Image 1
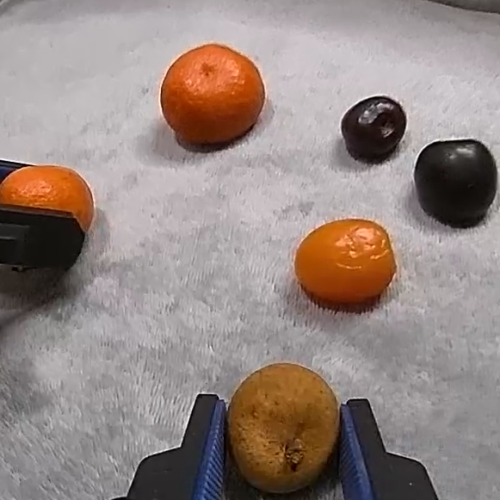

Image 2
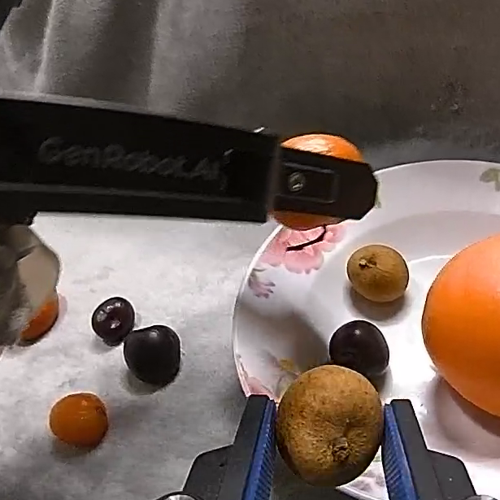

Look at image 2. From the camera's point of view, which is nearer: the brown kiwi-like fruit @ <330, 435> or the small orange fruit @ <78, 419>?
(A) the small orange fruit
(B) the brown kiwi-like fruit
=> B
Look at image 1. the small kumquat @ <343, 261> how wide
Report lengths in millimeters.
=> 28 millimeters.
